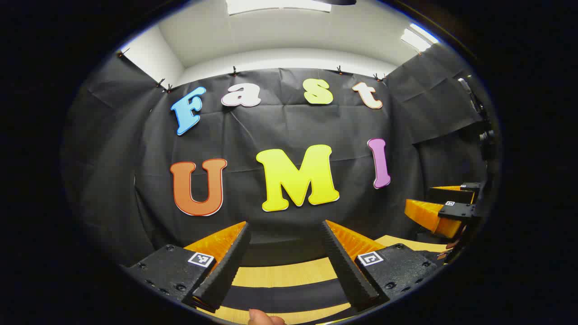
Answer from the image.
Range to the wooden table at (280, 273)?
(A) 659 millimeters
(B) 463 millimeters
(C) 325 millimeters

(B) 463 millimeters

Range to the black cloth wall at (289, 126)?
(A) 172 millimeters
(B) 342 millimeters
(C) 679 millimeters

(C) 679 millimeters

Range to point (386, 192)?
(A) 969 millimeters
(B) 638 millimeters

(B) 638 millimeters

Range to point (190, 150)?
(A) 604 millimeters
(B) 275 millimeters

(A) 604 millimeters

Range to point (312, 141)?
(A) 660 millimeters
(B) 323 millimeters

(A) 660 millimeters

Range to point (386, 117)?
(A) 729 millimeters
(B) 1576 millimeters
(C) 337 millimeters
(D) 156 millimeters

(A) 729 millimeters

